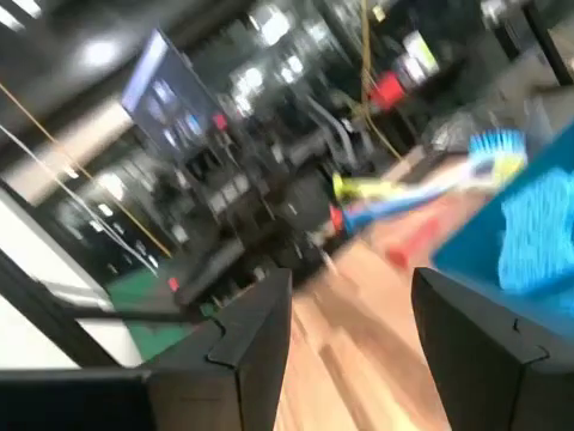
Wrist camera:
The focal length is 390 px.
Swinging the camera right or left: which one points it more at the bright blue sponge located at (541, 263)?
right

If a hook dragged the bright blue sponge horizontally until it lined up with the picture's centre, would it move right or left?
left

